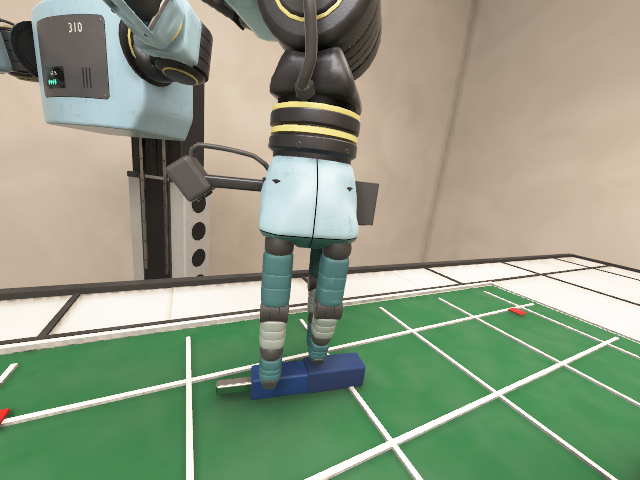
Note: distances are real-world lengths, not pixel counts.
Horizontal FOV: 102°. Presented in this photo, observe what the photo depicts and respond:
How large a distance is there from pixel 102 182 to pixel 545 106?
8.560 ft

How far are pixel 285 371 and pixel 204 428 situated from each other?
0.062 metres

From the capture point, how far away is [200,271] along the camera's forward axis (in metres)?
0.825

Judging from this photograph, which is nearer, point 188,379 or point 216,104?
point 188,379

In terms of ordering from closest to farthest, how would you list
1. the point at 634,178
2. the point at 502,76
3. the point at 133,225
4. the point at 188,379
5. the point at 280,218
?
the point at 280,218 → the point at 188,379 → the point at 133,225 → the point at 634,178 → the point at 502,76

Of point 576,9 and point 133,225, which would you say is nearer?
point 133,225

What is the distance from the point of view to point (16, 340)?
23.1 cm

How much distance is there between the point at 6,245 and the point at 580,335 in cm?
201.8

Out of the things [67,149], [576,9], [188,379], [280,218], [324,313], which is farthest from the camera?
[576,9]

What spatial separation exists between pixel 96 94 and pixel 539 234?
221.1 cm

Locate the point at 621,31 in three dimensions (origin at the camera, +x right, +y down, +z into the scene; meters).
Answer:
(1.576, -1.090, 1.367)

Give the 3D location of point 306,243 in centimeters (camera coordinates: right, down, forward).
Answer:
(-0.8, 0.2, 15.8)

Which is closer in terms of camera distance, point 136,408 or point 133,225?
point 136,408

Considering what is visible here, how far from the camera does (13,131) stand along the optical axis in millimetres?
1143

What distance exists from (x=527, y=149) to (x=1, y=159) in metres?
2.858

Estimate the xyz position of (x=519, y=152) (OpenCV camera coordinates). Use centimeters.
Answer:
(136.4, -59.8, 178.8)

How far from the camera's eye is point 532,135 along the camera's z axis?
1.721 m

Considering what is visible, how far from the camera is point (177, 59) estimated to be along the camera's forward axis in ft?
1.448

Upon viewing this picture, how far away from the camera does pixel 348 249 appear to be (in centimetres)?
16.5

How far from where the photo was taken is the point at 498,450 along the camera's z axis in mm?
179

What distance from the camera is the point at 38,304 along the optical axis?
11.58 inches

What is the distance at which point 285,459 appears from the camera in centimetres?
15.8

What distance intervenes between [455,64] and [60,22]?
8.142 feet
